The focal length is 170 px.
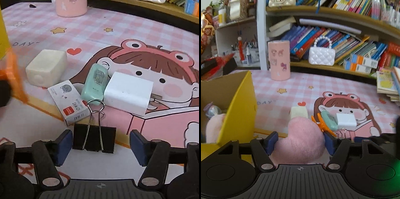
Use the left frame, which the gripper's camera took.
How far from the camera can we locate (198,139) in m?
0.17

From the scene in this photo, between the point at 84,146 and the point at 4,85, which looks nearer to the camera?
the point at 4,85

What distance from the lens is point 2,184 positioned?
5.0cm

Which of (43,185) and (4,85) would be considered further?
(4,85)

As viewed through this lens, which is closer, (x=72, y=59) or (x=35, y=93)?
(x=35, y=93)

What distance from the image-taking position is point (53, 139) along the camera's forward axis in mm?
172

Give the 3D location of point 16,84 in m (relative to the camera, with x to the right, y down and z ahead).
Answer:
(-0.057, -0.010, 0.106)

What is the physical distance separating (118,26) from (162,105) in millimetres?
238

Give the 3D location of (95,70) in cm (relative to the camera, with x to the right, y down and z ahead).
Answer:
(-0.6, -3.8, 21.5)

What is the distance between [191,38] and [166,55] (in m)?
0.13

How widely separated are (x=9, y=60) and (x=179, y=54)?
11.48 inches

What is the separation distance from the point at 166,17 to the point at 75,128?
1.335 ft

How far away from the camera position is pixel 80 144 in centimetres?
16.1

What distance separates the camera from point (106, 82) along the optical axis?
0.675 feet

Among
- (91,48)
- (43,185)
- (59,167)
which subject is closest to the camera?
(43,185)

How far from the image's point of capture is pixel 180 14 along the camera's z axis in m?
0.37

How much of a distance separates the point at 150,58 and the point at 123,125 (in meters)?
0.15

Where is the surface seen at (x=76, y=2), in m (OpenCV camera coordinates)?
(-0.060, -0.244, 0.372)

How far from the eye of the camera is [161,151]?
0.08m

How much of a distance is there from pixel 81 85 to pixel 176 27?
1.127ft

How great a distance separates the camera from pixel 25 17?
0.42m

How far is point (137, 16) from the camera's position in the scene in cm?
43.5

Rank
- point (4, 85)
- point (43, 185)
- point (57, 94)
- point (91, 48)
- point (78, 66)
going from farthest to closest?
point (91, 48), point (78, 66), point (57, 94), point (4, 85), point (43, 185)
